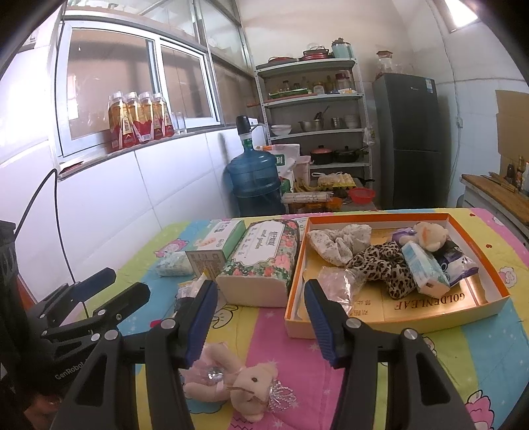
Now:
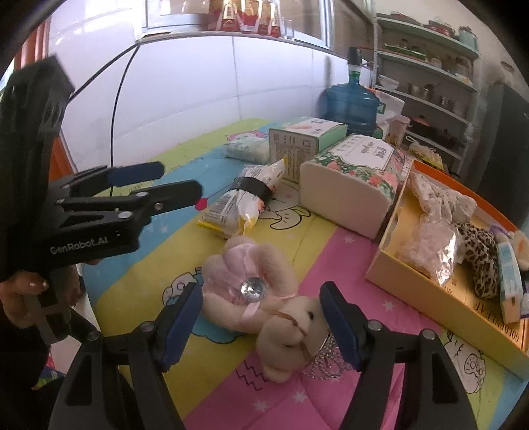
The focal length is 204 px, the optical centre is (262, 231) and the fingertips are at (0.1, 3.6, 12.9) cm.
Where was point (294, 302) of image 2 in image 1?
[241, 375]
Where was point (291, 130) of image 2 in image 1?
[201, 248]
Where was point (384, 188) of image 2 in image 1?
[276, 274]
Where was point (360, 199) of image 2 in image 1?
[263, 288]
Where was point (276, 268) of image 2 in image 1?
[222, 358]
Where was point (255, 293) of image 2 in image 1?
[218, 375]
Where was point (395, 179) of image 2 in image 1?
[286, 258]
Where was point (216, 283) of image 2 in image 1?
[192, 377]
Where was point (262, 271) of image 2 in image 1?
[217, 362]
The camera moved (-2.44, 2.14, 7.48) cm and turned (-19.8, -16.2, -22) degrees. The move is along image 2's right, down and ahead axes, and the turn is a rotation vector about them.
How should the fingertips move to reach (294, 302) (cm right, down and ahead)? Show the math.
Match in image 1: (241, 375)
Lens distortion: too large to triangulate
Depth by eye ≈ 10.4 cm
Right of the camera ≈ 1.7 cm
Down from the camera ≈ 3.8 cm
From the fingertips = (right, down, depth) - fingertips = (1.7, 3.8, 10.4) - (0.1, 3.6, 12.9) = (1.6, 0.2, -2.5) cm
Between the fingers? yes
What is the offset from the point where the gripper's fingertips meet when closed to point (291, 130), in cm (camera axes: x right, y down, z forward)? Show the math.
Match in image 1: (201, 248)
Lens distortion: too large to triangulate
Depth by eye ≈ 20.2 cm
Right of the camera ≈ 3.2 cm
Down from the camera ≈ -11.1 cm
From the fingertips = (right, down, depth) - fingertips = (3.2, -11.1, 20.2) - (0.1, 3.6, 12.9) = (3.1, -14.7, 7.3) cm
Between the fingers? no
